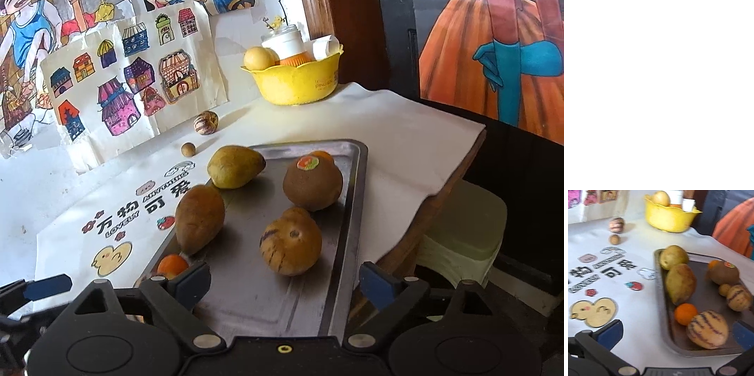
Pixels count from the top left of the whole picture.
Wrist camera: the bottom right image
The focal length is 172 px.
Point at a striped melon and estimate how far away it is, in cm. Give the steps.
Pixel: (706, 333)
Edges: (699, 346), (718, 313)
Apparent size = √((718 − 699)² + (346 − 313)²) = 38 px
Real size ≈ 4.6 cm
Distance = focal length × real size ÷ apparent size = 172 × 4.6 ÷ 38 = 20.8 cm
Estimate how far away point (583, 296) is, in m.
0.23
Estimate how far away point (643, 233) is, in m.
0.51
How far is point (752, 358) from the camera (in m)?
0.07
